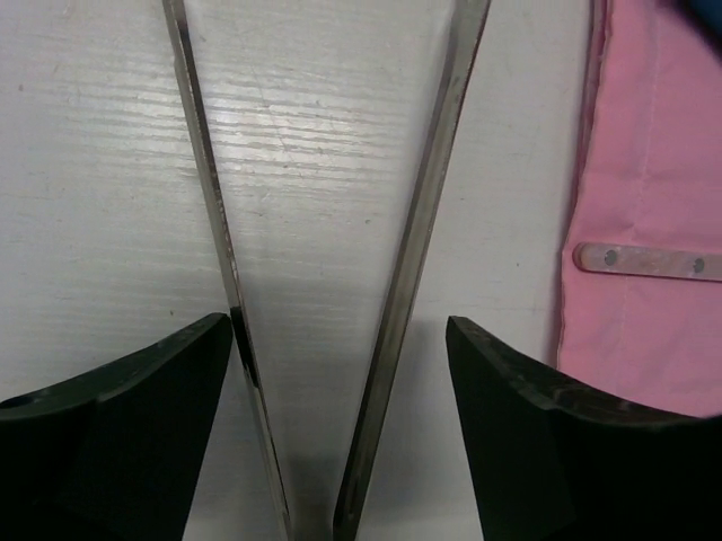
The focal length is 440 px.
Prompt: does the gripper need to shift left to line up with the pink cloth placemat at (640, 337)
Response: No.

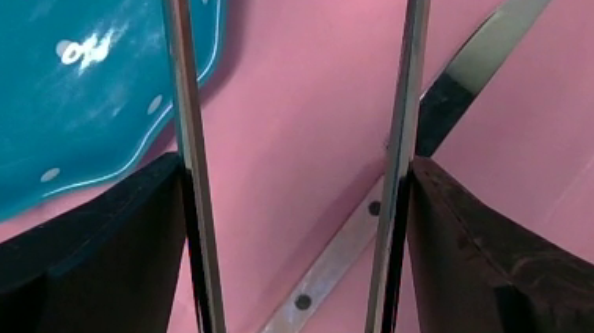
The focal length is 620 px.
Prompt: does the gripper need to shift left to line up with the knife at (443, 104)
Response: No.

